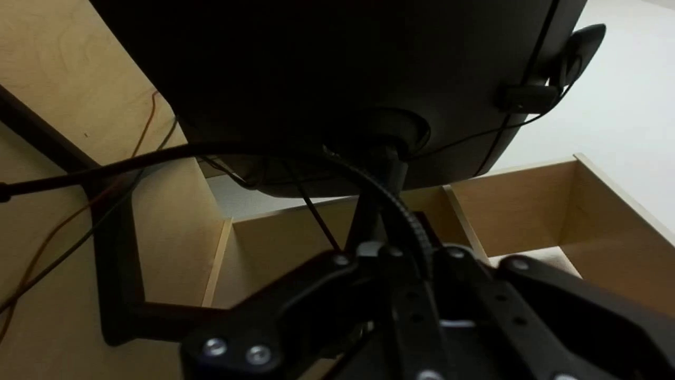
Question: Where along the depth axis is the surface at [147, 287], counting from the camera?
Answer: Approx. 55.1 cm.

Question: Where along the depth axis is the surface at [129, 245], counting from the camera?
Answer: Approx. 49.4 cm.

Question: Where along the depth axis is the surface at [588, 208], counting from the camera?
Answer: Approx. 84.0 cm.

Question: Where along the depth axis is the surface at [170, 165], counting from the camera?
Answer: Approx. 67.5 cm.

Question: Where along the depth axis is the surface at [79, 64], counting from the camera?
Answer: Approx. 48.2 cm.

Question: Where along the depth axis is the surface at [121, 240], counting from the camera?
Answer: Approx. 48.2 cm.

